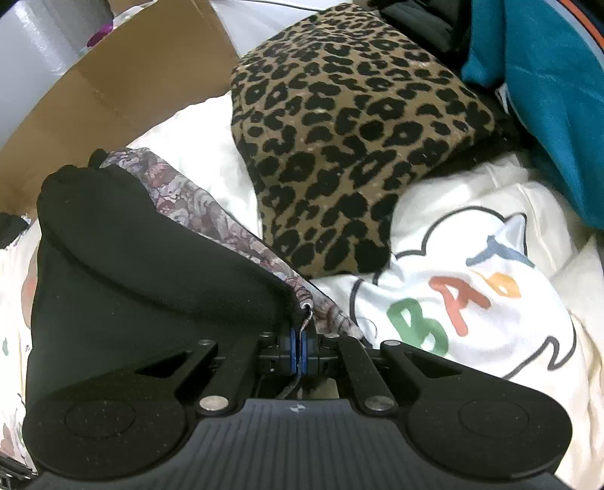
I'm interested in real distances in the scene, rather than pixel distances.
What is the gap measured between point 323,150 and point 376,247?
8.2 centimetres

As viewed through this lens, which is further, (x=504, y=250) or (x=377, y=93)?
(x=377, y=93)

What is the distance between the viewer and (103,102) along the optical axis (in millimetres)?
359

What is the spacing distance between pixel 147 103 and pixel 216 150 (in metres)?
0.237

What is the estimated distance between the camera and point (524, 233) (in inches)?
6.28

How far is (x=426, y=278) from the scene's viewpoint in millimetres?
168

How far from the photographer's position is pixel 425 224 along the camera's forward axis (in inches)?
7.42

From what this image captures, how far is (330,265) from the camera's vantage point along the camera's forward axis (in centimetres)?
17.9

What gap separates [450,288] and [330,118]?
14.6 cm

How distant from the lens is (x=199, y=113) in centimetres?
36.4

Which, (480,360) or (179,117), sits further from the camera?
(179,117)

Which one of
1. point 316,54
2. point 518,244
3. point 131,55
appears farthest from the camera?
point 131,55

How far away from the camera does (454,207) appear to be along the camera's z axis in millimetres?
186

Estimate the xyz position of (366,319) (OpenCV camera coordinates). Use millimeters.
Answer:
(43, 41, 175)

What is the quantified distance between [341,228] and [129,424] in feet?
0.516

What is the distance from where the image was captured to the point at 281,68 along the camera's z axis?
214 mm

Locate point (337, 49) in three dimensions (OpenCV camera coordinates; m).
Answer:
(0.035, -0.197, 0.212)
